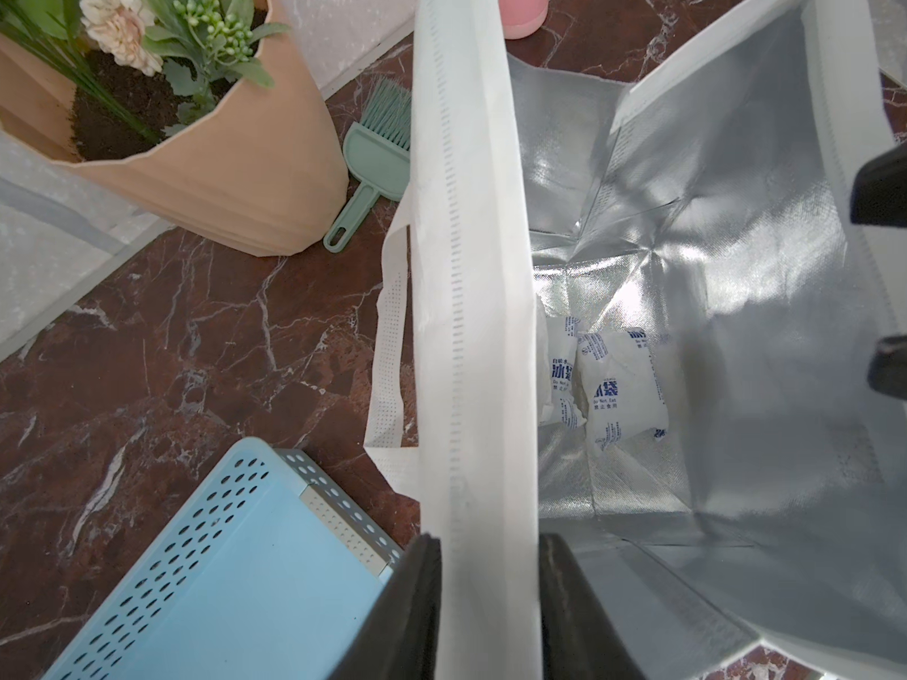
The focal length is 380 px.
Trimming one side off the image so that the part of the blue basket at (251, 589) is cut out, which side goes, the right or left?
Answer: left
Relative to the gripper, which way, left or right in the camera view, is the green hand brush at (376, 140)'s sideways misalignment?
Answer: left
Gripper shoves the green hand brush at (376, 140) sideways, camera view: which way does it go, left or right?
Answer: left
